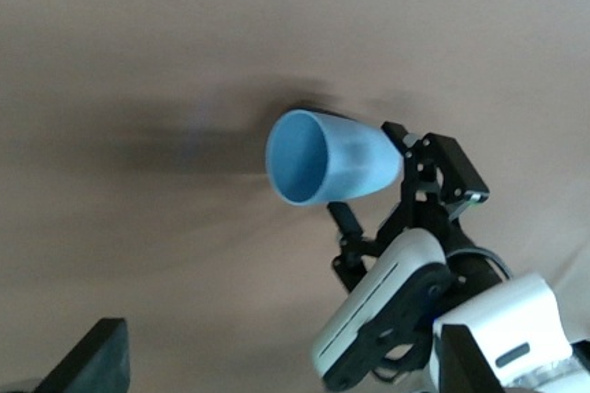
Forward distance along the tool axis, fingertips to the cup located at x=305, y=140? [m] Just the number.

0.286

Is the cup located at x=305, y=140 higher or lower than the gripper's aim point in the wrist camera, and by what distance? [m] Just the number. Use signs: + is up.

0.047

